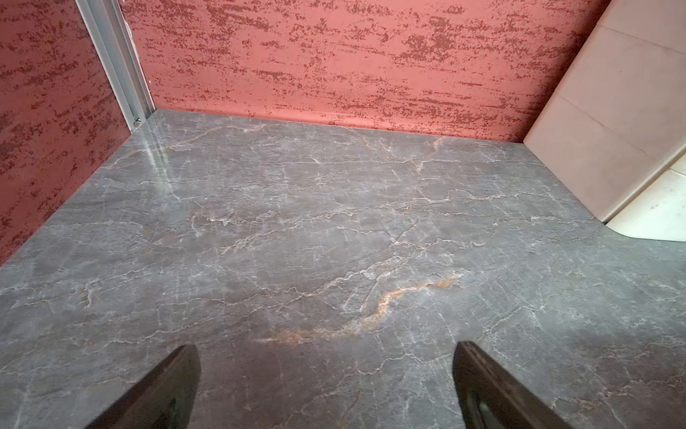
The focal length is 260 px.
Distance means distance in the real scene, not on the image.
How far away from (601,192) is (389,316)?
0.31 metres

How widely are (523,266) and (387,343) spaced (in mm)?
161

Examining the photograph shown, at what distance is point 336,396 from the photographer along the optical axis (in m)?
0.17

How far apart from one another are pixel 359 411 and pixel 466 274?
142mm

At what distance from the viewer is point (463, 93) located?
1.389ft

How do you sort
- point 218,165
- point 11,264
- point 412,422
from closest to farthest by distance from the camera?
point 412,422 < point 11,264 < point 218,165

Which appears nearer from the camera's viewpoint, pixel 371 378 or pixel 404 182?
pixel 371 378

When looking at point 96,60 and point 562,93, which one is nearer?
point 96,60

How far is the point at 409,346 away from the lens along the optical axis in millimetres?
198

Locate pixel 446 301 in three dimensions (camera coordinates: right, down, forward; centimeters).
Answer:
(8.4, 6.6, 22.5)

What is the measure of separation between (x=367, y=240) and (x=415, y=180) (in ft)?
0.40

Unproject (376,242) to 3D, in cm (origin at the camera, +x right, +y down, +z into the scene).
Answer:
(3.1, 2.4, 25.8)

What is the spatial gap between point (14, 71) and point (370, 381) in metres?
0.41

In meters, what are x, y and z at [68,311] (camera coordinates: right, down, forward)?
(-0.198, 0.065, 0.181)

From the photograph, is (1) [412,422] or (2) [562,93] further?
(2) [562,93]

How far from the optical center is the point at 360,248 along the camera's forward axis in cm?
24.9

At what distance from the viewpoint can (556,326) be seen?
229 mm

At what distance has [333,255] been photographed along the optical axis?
9.44 inches

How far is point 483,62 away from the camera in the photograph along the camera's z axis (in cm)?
39.3

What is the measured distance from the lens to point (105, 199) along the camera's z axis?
0.25m

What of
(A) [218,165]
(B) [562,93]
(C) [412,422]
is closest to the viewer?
(C) [412,422]

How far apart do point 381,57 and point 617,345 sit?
380mm

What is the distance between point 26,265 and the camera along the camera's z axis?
7.77 inches
